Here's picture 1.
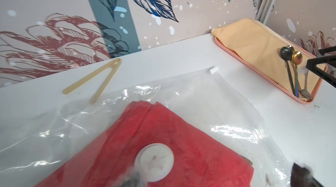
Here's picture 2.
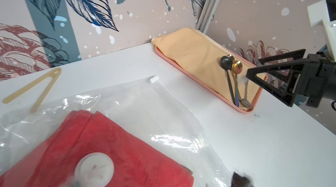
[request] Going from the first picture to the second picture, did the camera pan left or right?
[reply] Right.
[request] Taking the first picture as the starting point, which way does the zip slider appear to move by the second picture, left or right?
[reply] Left.
